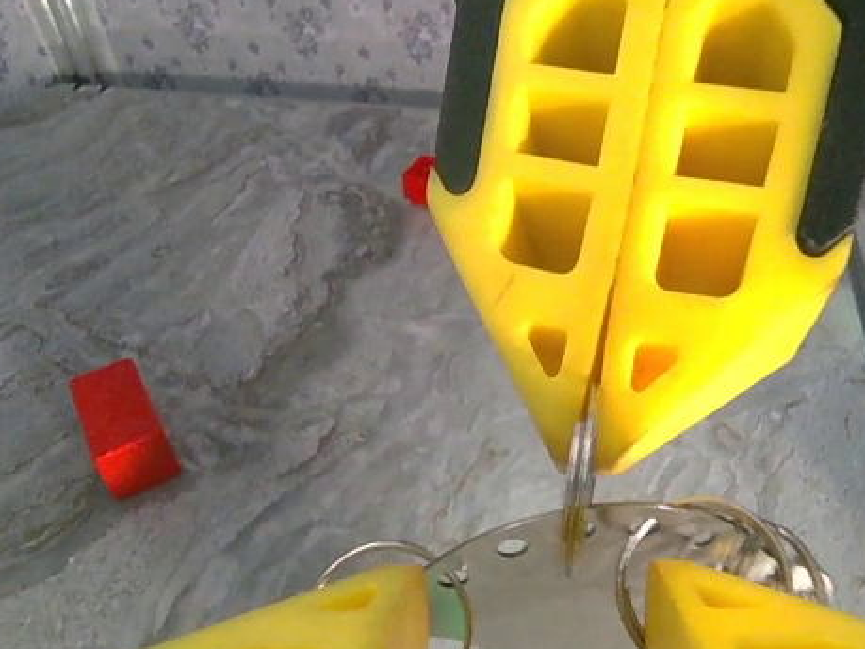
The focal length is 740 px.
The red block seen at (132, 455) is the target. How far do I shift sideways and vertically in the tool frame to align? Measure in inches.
left by 6.8 in, down by 4.6 in
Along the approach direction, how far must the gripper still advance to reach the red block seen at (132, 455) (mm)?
roughly 195 mm
